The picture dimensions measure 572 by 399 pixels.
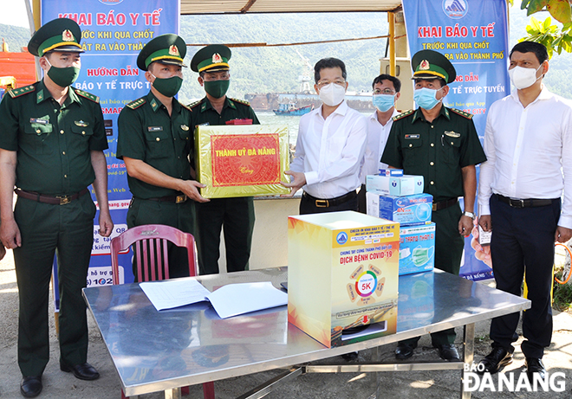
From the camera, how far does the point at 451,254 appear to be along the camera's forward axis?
9.51 ft

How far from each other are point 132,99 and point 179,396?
264 centimetres

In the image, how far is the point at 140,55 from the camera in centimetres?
286

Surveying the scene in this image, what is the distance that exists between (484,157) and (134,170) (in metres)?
2.03

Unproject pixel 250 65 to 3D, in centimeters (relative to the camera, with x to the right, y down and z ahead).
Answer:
(-189, -705, 2553)

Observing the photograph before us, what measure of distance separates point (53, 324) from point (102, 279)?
63 cm

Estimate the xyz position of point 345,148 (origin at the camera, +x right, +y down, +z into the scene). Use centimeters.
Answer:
(36, -31, 293)

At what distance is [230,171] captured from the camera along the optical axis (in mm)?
2594

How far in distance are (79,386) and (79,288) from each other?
559 mm

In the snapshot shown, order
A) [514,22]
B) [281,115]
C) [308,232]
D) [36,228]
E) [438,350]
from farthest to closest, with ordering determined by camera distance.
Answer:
[514,22], [281,115], [438,350], [36,228], [308,232]

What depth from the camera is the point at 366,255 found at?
4.55 feet

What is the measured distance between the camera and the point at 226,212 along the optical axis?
3361 mm

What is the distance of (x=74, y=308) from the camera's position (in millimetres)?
2740

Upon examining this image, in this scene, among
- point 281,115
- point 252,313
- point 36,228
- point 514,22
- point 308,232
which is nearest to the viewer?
point 308,232

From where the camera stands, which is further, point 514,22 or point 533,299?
point 514,22

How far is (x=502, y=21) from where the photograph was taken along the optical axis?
13.6 ft

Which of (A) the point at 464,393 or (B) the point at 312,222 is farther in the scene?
(A) the point at 464,393

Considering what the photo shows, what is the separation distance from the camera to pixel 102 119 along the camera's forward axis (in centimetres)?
283

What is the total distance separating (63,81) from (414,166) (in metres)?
2.02

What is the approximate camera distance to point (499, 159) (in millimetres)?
2840

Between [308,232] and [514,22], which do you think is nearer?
[308,232]

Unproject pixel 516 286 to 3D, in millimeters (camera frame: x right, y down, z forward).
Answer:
(1359, 517, 2873)

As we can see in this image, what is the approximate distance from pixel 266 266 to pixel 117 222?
1447 mm
